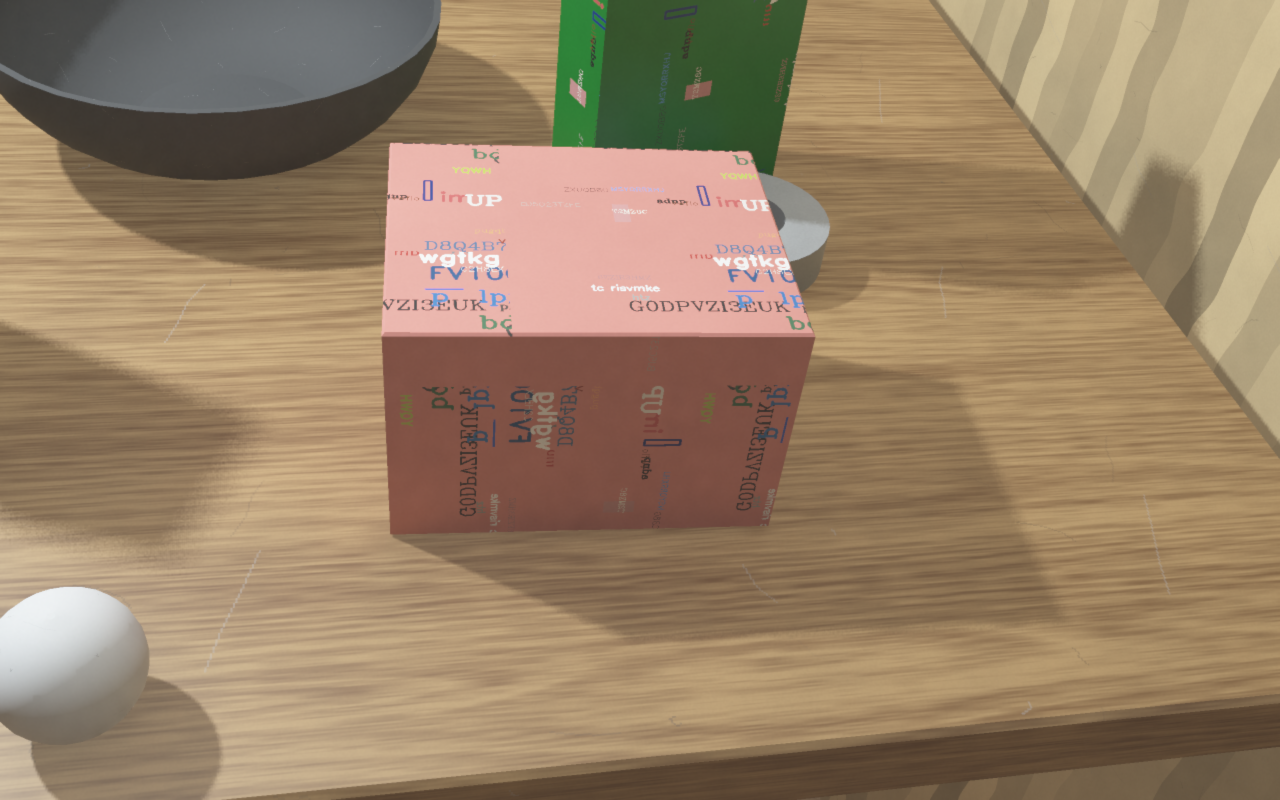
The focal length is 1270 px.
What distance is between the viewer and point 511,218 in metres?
0.39

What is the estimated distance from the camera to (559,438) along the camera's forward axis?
37.5 centimetres

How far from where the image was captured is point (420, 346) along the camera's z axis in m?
0.35

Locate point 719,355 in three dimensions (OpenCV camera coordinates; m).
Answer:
(0.023, -0.013, 0.361)

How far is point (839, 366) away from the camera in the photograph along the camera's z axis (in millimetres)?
480

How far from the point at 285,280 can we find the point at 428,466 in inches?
5.75

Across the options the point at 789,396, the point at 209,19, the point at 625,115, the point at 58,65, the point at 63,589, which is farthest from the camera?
the point at 209,19

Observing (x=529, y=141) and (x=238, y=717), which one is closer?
(x=238, y=717)

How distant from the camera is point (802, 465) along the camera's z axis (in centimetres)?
43.8

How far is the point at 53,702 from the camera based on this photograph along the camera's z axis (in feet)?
1.01

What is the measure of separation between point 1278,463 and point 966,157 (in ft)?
0.71

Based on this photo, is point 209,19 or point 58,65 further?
point 209,19

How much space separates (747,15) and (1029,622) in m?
0.26

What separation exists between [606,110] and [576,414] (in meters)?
0.17

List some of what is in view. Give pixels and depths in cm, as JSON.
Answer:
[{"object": "ball", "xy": [69, 665], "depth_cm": 30.8}]

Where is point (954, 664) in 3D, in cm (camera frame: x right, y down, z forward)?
(9.5, 7.9, 38.0)

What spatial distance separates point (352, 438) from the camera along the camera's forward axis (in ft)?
1.40

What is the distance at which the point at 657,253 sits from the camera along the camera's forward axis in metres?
0.38
